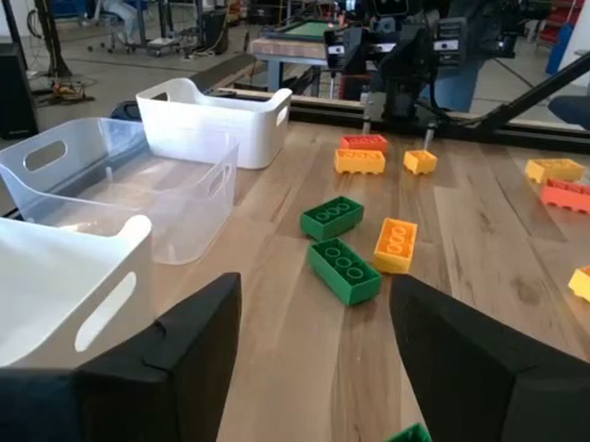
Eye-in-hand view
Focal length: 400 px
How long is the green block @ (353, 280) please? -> Approx. 0.068 m.
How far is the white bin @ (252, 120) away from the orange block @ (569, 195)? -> Approx. 0.394 m.
